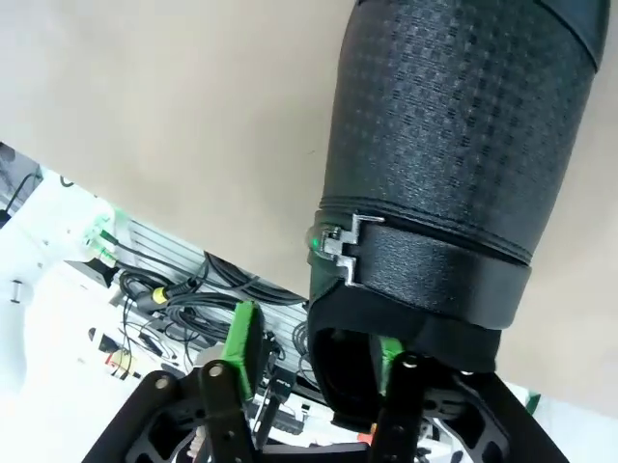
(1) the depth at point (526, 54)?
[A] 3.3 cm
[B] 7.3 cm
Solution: B
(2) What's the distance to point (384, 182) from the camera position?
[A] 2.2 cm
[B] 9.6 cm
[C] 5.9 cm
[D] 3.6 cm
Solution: B
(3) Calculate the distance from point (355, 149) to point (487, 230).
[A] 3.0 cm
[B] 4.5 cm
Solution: B
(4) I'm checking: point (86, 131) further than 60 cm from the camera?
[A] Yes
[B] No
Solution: B
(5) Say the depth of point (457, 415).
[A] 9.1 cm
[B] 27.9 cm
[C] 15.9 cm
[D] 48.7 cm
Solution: A
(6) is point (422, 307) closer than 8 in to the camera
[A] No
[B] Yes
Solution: B
